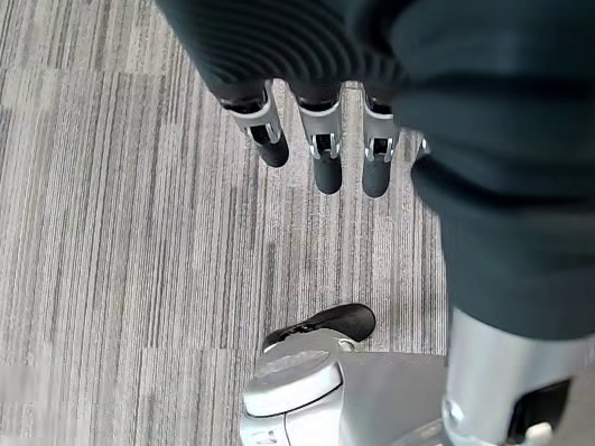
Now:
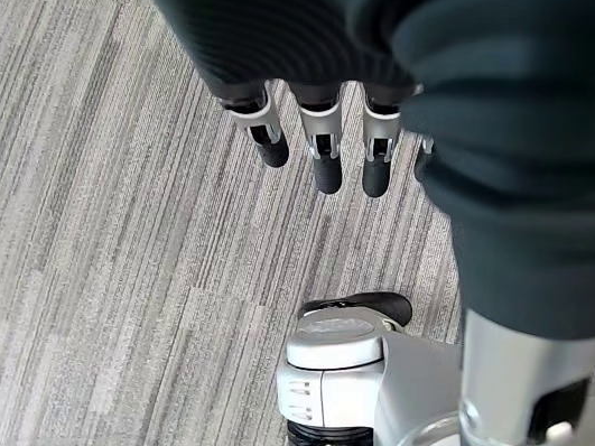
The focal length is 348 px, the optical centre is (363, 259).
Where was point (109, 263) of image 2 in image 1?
[48, 345]
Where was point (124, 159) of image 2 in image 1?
[40, 232]
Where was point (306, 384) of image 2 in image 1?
[270, 433]
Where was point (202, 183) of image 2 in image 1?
[130, 238]
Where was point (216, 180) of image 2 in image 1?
[146, 231]
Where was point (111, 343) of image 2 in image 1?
[70, 430]
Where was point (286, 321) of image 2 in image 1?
[251, 358]
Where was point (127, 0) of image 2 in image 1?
[8, 67]
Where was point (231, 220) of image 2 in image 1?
[170, 269]
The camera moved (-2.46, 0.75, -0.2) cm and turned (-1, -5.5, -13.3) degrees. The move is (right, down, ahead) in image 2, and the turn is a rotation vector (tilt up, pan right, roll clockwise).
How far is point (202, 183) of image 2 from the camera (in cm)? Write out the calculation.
Same point in image 1: (130, 238)
Lens distortion: small
Without the rotation = (130, 238) rotated by (1, 5.5, 13.3) degrees = (186, 187)
Disparity in x = 186 − 202 = -16 px
Pixels from centre = 186 − 363 = -177 px
Depth = (focal length × move right − pixels from centre × move ahead) / disparity = (348 × (-2.46) − (-177) × (-0.2)) / (-16) = (-856.08 − 35.4) / (-16) = -891.48 / (-16) = 55.7 cm
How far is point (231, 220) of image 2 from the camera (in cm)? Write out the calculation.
Same point in image 1: (170, 269)
Lens distortion: small
Without the rotation = (170, 269) rotated by (1, 5.5, 13.3) degrees = (215, 224)
Disparity in x = 215 − 231 = -16 px
Pixels from centre = 215 − 363 = -148 px
Depth = (focal length × move right − pixels from centre × move ahead) / disparity = (348 × (-2.46) − (-148) × (-0.2)) / (-16) = (-856.08 − 29.6) / (-16) = -885.68 / (-16) = 55.4 cm
